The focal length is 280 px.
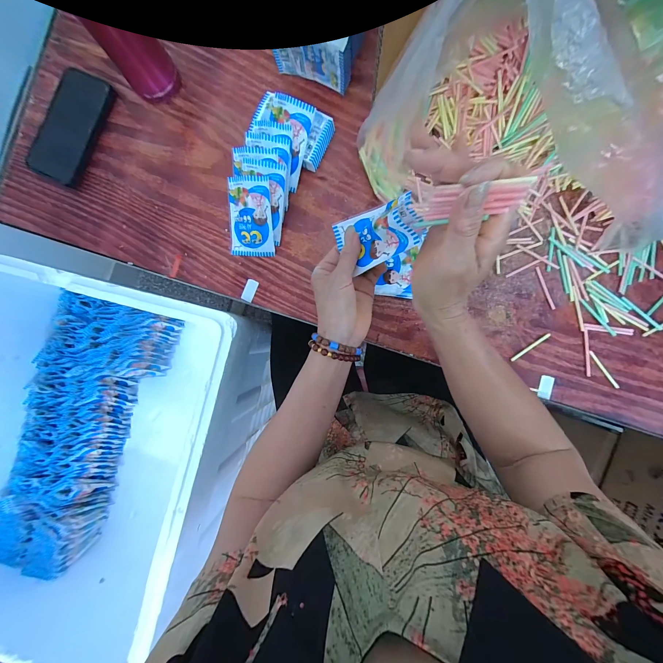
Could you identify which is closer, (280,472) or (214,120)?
(280,472)

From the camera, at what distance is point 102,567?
0.552 metres

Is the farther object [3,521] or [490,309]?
[3,521]

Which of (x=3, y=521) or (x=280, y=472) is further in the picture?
(x=3, y=521)

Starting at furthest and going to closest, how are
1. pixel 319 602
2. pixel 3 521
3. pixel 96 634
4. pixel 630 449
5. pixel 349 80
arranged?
pixel 630 449
pixel 3 521
pixel 96 634
pixel 349 80
pixel 319 602

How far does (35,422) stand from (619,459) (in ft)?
4.273

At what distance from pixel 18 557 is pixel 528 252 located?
100.1 centimetres

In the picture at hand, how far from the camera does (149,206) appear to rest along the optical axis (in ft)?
1.414

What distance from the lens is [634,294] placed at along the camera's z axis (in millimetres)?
388

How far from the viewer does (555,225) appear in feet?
1.277

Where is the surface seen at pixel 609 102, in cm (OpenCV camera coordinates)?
(22.6, -18.5, 22.8)

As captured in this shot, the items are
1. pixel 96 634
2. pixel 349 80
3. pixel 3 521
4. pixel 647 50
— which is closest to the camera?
pixel 647 50

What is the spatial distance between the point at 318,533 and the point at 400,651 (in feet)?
0.254

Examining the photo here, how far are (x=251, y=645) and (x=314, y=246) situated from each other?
397 mm

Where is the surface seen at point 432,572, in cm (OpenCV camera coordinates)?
(6.4, 15.2, 17.7)

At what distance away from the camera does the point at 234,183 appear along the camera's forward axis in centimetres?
39.0

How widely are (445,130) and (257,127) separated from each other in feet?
0.852

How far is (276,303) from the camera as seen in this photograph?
0.416 m

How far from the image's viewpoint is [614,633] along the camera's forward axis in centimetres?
14.5

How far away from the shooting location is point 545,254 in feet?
1.283

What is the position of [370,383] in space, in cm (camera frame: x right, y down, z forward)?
(7.9, 10.6, 57.5)

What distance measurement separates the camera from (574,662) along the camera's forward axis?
0.447 feet

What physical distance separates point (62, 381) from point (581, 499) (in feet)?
2.584
